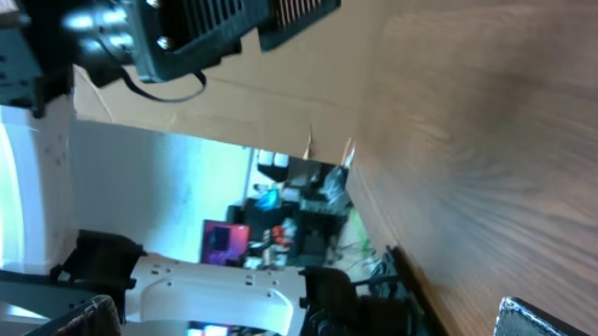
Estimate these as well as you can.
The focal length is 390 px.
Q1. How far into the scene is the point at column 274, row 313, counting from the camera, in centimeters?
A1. ~45 centimeters

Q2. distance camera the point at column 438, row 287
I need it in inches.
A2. ~18 inches

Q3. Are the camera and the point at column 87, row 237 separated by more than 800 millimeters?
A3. no

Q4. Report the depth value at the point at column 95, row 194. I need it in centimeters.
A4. ~317 centimeters

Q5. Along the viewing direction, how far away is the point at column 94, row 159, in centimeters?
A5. ~307 centimeters

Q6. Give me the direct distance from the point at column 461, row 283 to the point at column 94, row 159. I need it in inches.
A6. ~126 inches

